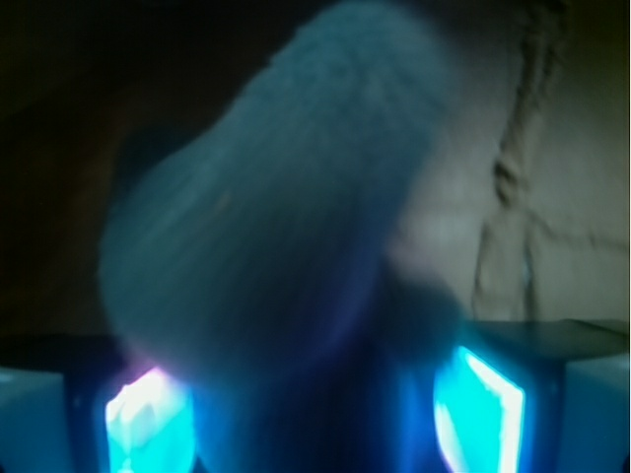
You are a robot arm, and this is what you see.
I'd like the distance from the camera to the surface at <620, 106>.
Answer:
2.6 inches.
